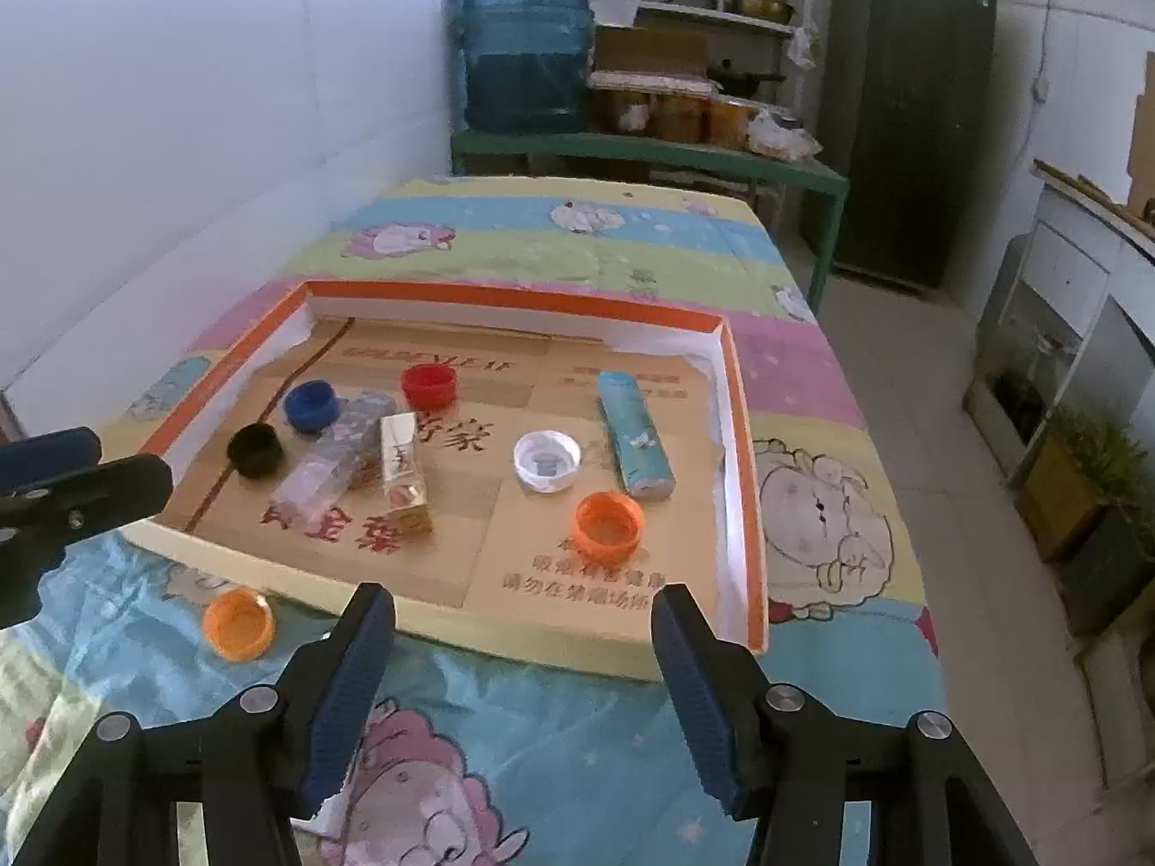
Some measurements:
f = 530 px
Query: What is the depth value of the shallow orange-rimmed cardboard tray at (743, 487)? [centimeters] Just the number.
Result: 22.1
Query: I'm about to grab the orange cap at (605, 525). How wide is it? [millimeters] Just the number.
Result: 31
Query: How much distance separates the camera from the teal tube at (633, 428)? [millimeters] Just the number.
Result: 258
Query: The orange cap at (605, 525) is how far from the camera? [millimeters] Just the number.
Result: 228
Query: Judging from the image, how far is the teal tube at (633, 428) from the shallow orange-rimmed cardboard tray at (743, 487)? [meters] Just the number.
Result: 0.063
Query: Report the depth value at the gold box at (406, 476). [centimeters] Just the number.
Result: 22.9
